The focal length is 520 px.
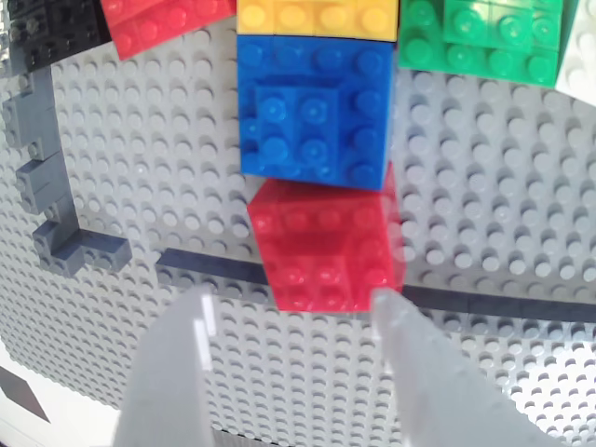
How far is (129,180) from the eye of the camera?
15.3 cm

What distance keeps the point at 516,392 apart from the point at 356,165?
112 mm

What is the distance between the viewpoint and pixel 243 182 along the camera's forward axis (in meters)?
0.142

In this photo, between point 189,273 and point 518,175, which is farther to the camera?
point 189,273

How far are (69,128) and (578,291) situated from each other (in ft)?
0.562

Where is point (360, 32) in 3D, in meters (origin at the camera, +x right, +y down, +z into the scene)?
(0.006, -0.032, 0.091)

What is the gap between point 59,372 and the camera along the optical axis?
23.8cm

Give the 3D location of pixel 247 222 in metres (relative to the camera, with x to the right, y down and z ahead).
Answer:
(-0.023, 0.005, 0.150)

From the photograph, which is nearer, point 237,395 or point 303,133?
point 303,133

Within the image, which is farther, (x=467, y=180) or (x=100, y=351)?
(x=100, y=351)

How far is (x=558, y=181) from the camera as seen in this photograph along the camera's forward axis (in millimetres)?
119

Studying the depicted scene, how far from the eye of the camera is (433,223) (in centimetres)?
13.4

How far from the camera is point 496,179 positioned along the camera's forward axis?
0.123 meters

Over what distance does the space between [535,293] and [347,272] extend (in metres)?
0.060

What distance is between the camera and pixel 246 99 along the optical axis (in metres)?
0.105

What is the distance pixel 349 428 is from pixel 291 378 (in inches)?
1.43

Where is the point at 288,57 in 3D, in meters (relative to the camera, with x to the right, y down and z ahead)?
(-0.007, -0.029, 0.096)

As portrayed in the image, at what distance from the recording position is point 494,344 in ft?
0.487

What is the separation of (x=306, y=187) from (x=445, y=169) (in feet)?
0.116

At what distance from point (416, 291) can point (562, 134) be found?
6.2 centimetres

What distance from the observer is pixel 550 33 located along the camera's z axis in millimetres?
76

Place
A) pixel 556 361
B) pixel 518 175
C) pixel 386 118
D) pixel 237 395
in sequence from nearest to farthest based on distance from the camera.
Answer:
1. pixel 386 118
2. pixel 518 175
3. pixel 556 361
4. pixel 237 395

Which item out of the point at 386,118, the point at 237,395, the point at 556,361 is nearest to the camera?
the point at 386,118
